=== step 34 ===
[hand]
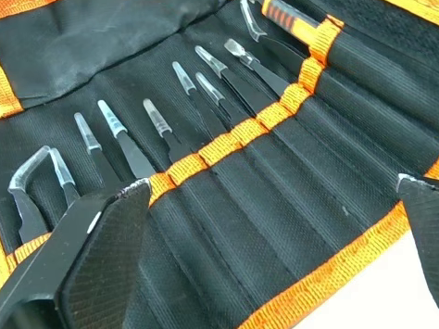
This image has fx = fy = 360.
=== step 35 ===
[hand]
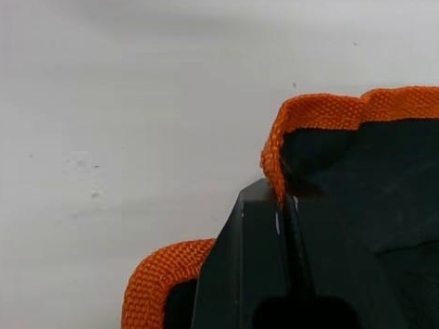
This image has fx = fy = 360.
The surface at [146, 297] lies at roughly 8cm from the camera.
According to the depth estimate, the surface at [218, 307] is 6cm from the camera.
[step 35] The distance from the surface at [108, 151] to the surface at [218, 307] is 9cm.
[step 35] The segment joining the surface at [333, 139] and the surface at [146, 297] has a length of 7cm.
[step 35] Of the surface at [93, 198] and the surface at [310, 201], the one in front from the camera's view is the surface at [310, 201].
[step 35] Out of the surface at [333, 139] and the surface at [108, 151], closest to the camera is the surface at [333, 139].
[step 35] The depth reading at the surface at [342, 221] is 7cm.
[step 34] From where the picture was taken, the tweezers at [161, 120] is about 17cm away.
